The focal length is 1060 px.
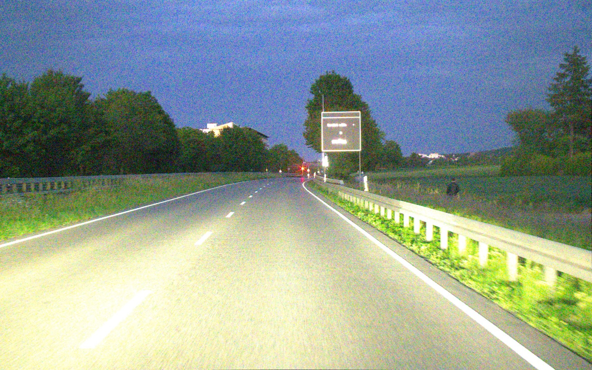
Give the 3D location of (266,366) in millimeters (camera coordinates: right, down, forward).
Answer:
(-212, 1407, 8091)

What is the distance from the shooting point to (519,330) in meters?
9.97

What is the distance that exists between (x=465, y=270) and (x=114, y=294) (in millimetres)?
6010

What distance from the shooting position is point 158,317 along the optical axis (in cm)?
1068

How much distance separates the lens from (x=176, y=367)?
8.05 metres

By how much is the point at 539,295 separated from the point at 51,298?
557cm

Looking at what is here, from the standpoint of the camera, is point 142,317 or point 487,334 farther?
point 142,317

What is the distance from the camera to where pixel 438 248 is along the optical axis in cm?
1992

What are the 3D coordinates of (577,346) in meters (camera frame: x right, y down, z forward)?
(2.49, 1.44, 9.27)

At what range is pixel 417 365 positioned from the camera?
813cm

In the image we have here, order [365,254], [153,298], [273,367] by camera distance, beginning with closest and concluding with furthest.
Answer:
[273,367] < [153,298] < [365,254]

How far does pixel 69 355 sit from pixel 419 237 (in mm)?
15084

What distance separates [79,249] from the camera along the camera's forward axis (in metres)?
18.7

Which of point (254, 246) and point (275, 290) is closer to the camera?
point (275, 290)

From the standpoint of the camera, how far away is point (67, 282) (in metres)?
13.8

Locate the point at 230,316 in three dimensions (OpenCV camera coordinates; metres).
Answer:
(-0.65, 1.37, 10.79)

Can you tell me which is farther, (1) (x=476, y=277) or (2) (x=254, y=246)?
(2) (x=254, y=246)

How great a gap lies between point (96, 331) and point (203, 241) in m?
11.4

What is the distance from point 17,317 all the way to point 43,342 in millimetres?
1494

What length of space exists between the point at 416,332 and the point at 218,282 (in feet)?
15.5

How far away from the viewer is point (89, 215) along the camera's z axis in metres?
29.8

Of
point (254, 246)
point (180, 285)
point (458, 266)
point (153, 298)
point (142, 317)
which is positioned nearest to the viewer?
point (142, 317)

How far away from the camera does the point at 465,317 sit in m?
10.8
